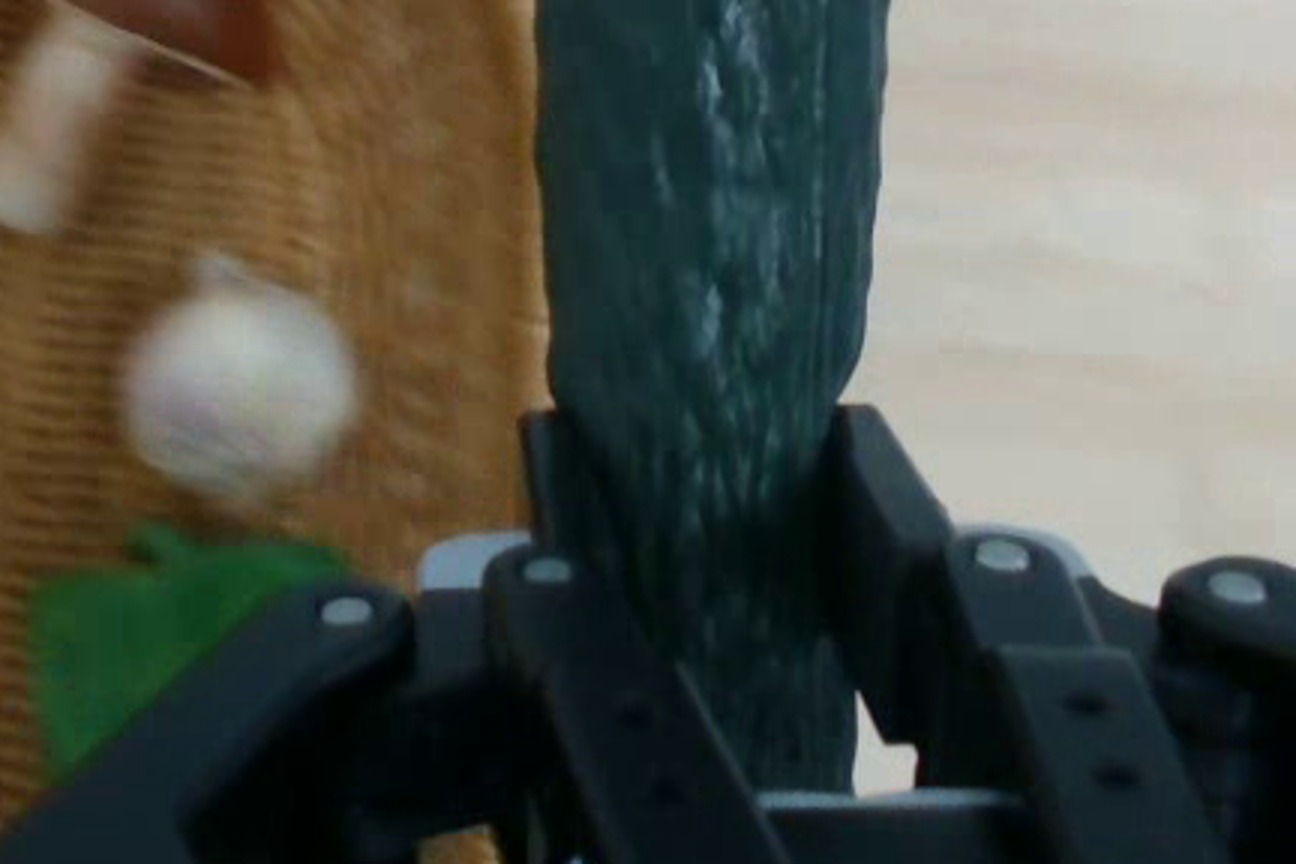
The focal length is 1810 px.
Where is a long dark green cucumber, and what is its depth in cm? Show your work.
Location: (712, 70)
Edges: (542, 174), (878, 189)
Span in the image = √((878 - 542)² + (189 - 174)²) = 336 px
True span ≈ 3.3 cm
Depth = focal length · true span / span in the image = 1810 · 3.3 / 336 = 17.8 cm
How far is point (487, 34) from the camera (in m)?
0.39
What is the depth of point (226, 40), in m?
0.38
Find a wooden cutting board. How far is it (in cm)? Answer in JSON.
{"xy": [1132, 160], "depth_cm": 45.9}
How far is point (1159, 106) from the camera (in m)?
0.46
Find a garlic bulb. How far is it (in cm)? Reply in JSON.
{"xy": [238, 379], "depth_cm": 36.9}
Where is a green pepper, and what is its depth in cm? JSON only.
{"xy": [145, 637], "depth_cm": 33.6}
